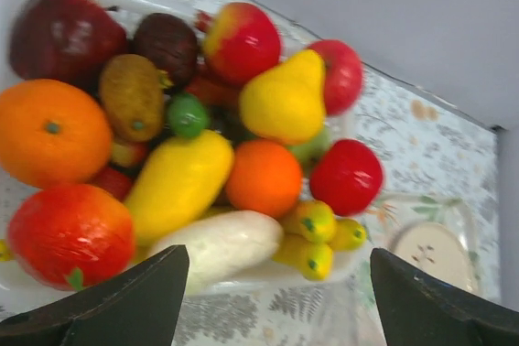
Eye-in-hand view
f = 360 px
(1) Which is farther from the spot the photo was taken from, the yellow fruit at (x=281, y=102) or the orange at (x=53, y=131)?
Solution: The yellow fruit
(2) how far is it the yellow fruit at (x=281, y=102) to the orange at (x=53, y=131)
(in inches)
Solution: 6.5 inches
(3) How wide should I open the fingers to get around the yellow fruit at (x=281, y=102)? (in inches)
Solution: 2.9 inches
